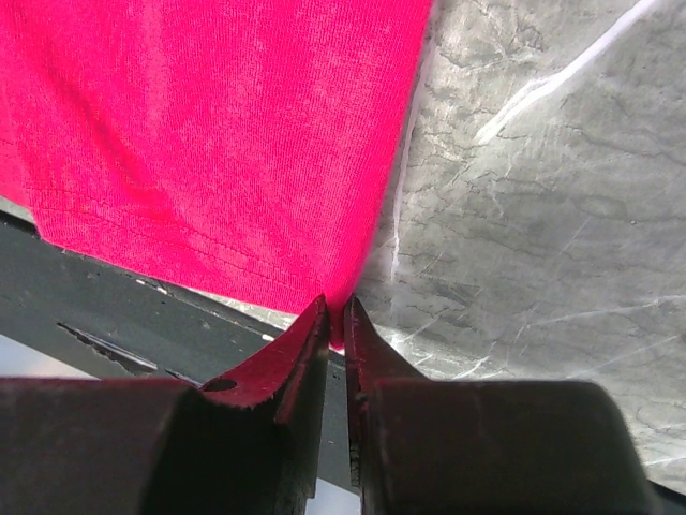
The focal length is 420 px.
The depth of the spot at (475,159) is 10.1 cm.
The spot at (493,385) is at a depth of 3.4 cm.
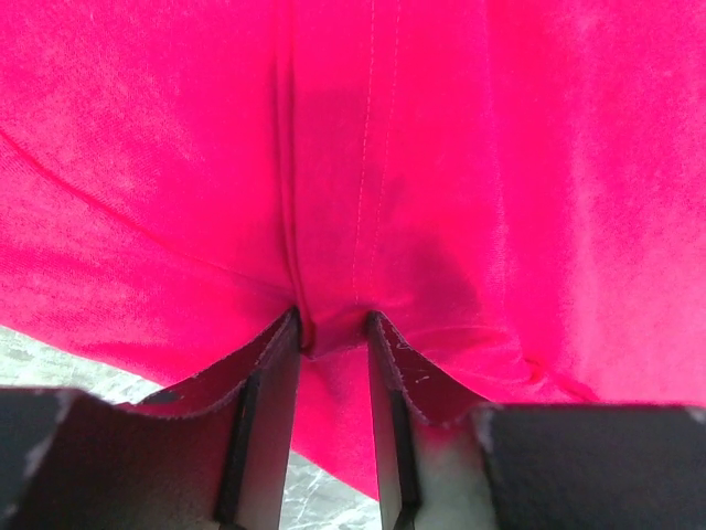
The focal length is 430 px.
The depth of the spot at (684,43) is 12.4 cm.
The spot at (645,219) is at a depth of 15.4 cm.
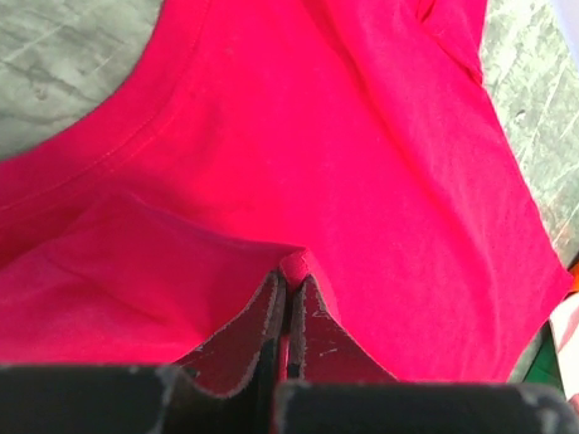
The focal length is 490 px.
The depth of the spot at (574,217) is 63.4 cm.
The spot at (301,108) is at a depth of 29.4 cm.
